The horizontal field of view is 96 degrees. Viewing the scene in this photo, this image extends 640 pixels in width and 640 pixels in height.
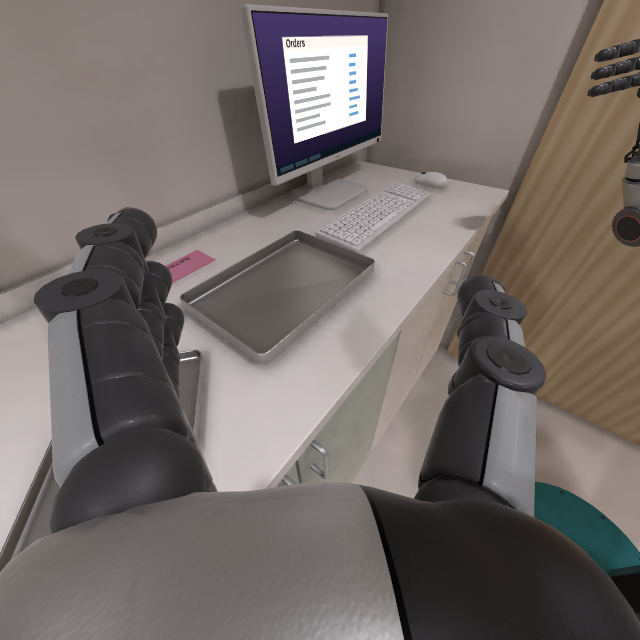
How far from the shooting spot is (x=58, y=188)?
1.789 ft

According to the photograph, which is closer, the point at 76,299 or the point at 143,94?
the point at 76,299

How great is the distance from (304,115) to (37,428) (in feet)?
2.691

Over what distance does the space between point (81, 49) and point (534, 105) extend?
1.161 m

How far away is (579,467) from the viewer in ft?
3.898

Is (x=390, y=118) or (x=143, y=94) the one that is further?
(x=390, y=118)

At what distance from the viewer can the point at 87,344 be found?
0.176ft

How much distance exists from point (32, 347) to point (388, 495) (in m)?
0.694

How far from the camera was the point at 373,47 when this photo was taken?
2.719 feet

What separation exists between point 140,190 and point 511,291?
1339mm

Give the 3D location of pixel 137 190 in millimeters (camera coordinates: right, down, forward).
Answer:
(-412, -292, 650)

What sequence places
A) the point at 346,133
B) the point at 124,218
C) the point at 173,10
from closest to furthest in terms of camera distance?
the point at 124,218
the point at 173,10
the point at 346,133

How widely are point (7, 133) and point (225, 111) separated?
43.7cm

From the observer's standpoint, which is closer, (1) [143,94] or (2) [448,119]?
(1) [143,94]

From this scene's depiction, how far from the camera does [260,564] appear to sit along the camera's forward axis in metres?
0.028

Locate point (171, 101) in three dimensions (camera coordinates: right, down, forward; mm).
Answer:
(-324, -477, 629)

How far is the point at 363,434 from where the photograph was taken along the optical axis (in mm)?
830

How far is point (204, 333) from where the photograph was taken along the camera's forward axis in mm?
521

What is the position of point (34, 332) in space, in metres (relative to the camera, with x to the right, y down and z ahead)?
(-0.527, 0.023, 0.532)

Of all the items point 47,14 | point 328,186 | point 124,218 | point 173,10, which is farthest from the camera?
point 328,186

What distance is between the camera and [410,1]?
36.72 inches

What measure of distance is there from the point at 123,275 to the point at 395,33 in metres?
1.386

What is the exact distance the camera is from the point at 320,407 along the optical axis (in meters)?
0.412
